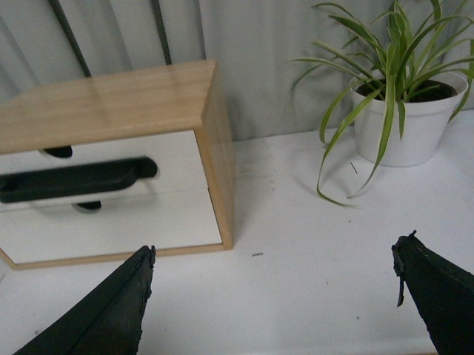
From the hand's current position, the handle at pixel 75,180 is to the left.
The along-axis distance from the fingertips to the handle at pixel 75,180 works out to 0.207 m.
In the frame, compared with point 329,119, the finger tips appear lower.
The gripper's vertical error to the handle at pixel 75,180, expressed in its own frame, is 0.093 m down.
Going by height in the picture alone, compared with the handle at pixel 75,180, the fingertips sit lower.
